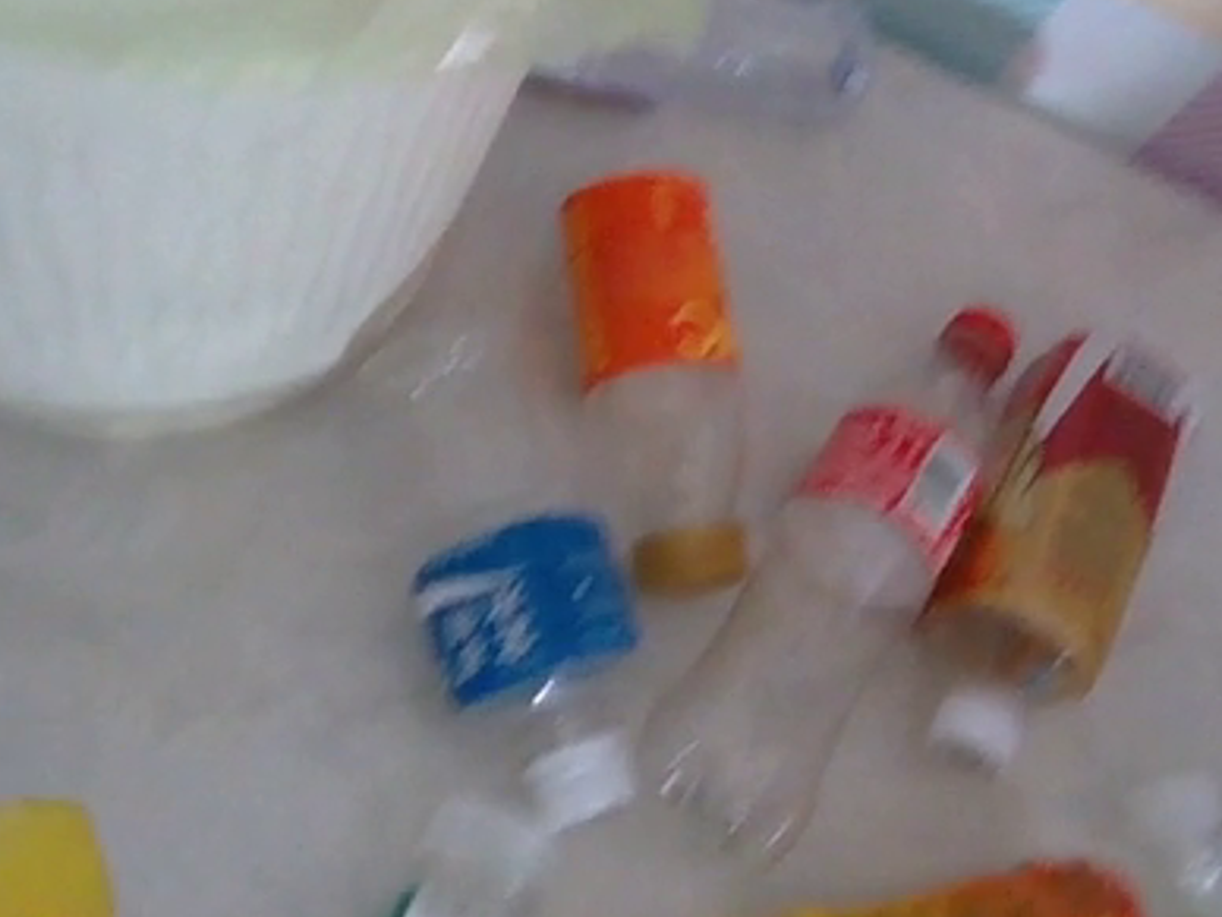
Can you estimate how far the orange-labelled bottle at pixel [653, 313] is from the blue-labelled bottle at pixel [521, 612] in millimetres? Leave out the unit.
120
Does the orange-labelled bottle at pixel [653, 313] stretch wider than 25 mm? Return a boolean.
true
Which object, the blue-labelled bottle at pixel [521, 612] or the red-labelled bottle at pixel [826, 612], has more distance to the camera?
red-labelled bottle
